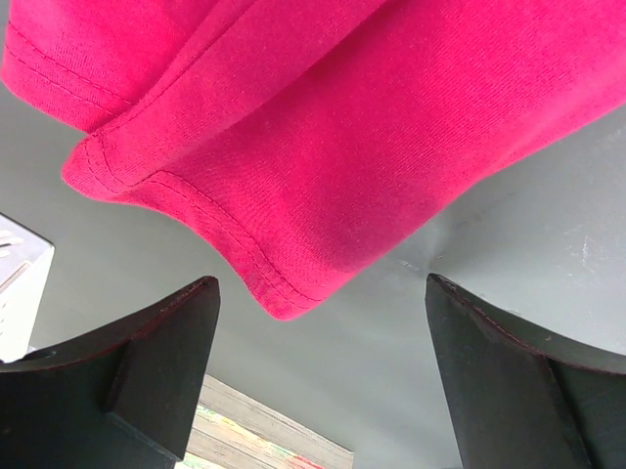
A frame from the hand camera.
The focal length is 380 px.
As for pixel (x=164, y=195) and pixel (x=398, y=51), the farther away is pixel (x=164, y=195).
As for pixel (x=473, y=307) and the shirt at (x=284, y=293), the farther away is the shirt at (x=284, y=293).
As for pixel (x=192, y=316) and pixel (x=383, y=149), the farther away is pixel (x=192, y=316).
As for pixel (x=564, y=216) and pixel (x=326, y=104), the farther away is pixel (x=564, y=216).
